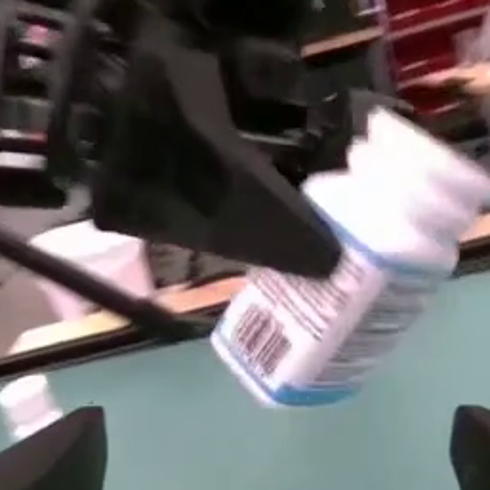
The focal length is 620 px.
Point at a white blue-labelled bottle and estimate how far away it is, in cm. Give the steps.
Location: (306, 332)
Opposite edges: (264, 404), (435, 139)
Apparent size = √((435 − 264)² + (404 − 139)²) = 315 px
True size ≈ 8.7 cm
Distance = focal length × true size ÷ apparent size = 620 × 8.7 ÷ 315 = 17.1 cm
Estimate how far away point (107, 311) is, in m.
0.554
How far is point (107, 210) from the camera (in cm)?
19.3
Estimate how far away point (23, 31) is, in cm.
17.9
